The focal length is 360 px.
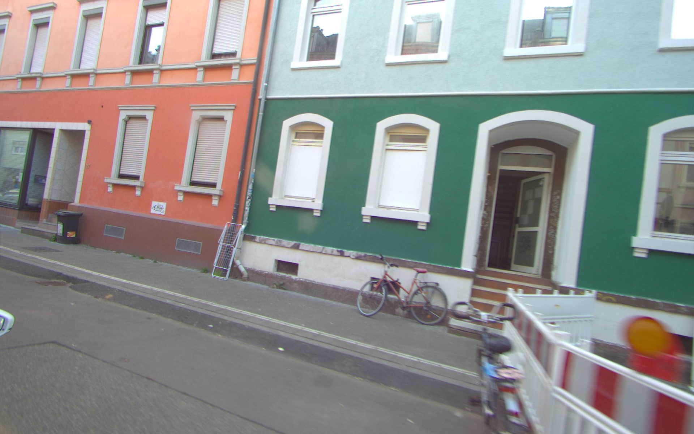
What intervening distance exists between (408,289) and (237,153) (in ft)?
17.3

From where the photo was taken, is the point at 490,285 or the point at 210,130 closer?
the point at 490,285

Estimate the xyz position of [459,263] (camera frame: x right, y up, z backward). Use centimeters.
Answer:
(207, -66, -667)

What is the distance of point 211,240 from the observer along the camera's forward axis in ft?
29.0

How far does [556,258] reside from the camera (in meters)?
6.98

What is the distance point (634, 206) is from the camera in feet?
18.9

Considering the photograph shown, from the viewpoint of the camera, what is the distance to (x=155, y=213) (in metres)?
9.80

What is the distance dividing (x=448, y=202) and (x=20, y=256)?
9.49 meters

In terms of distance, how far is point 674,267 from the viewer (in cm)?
552

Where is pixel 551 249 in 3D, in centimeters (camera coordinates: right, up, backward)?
(399, -43, -701)

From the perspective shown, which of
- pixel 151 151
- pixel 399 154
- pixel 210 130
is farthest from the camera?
pixel 151 151

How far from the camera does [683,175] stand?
20.4 ft

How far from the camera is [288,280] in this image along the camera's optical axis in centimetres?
795

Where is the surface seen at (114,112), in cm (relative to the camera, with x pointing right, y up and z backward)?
(-707, 333, -1077)

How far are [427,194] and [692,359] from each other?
470 centimetres

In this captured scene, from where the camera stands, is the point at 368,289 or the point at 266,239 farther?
the point at 266,239

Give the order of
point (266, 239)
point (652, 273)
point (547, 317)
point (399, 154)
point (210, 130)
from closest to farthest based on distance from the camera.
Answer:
point (547, 317) < point (652, 273) < point (399, 154) < point (266, 239) < point (210, 130)

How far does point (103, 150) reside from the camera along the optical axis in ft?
35.5

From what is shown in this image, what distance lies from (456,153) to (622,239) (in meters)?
3.05

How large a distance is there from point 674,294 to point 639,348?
96cm

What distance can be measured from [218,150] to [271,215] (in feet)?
8.03

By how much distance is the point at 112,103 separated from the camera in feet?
35.4
